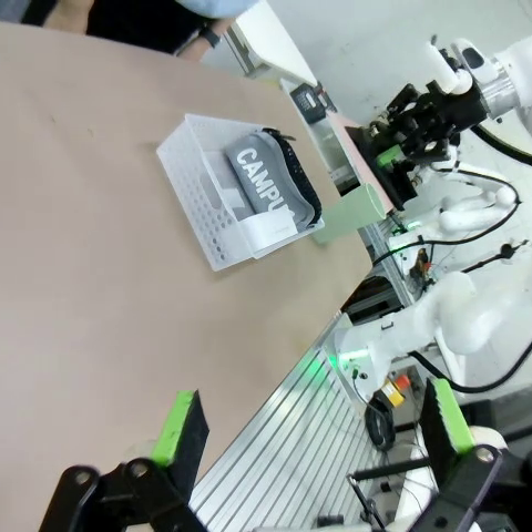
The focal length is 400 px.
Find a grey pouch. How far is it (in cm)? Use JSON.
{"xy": [274, 180], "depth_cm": 69.9}
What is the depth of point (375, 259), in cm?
187.7
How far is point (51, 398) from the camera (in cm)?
29.1
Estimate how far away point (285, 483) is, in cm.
69.1
